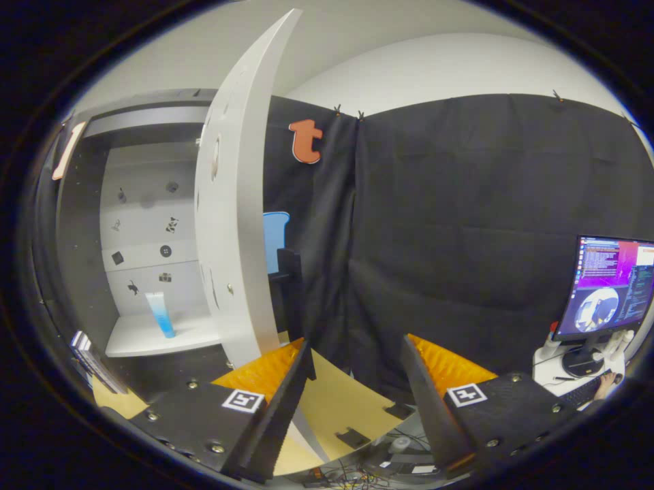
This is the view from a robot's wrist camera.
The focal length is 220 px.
Q: please estimate depth for the surface at (419, 325)
(in meters)
A: 0.97 m
Q: How far is the surface at (325, 303) from where the picture was taken? (in meters)
A: 1.31 m
Q: is the surface at (376, 351) nearer to camera compared to the surface at (190, 123)
True or false?
A: false
Q: When you look at this photo, can you tell me which of the two, the surface at (353, 224) or the surface at (525, 297), is positioned farther away from the camera that took it?
A: the surface at (353, 224)
Q: Camera distance of the surface at (353, 373)? (in meters)
A: 1.39 m
